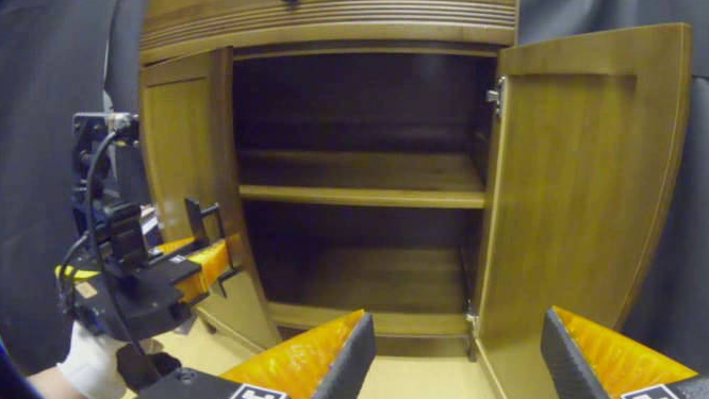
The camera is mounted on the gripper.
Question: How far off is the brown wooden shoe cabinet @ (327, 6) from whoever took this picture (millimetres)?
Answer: 360 millimetres

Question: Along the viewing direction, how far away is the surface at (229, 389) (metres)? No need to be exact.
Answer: 0.08 metres

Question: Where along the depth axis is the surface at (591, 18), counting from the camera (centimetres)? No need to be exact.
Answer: 71 centimetres

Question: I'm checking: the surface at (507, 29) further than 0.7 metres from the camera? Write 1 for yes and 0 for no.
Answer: 0

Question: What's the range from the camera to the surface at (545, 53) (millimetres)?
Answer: 224 millimetres

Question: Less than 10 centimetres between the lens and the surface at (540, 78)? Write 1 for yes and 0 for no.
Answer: 0

